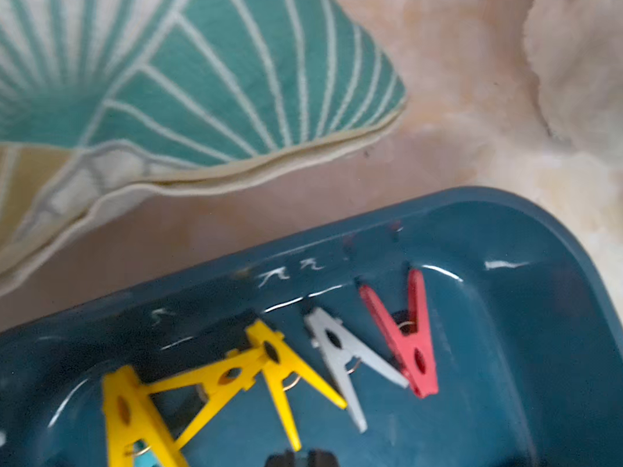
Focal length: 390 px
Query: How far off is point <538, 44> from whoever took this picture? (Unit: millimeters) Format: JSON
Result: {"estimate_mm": 191}
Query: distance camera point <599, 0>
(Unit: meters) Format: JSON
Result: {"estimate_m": 0.164}
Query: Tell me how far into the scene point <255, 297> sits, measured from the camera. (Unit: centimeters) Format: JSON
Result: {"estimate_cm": 18.1}
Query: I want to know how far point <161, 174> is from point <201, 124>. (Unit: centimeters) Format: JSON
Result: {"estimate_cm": 1.7}
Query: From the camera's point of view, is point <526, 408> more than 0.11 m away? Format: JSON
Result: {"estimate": true}
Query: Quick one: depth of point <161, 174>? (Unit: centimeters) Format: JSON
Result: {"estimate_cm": 10.3}
